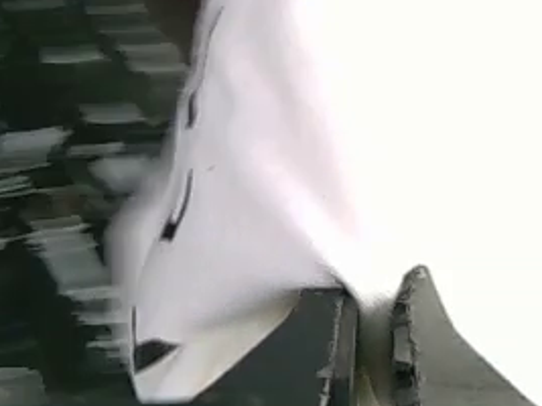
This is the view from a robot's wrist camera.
Input: Determine whether point (268, 193) is positioned farther from the camera than point (76, 285). (yes/no)
Output: No.
Input: Determine whether point (74, 49) is positioned farther from the camera than point (250, 252). (yes/no)
Output: Yes.
Input: Determine whether point (189, 212) is positioned farther from the camera than point (78, 94). (yes/no)
Output: No.
Input: I want to know how far point (246, 100) is from the camera. Measure in centimetres. A rough figure will do. Tell me briefly.
Output: From the lens, point (246, 100) is about 14 cm away.
Input: how far away is point (76, 285) from point (189, 212)
Measure in centimetres. A rough figure will do. Tell me briefly.
Output: Between point (189, 212) and point (76, 285), the distance is 27 cm.
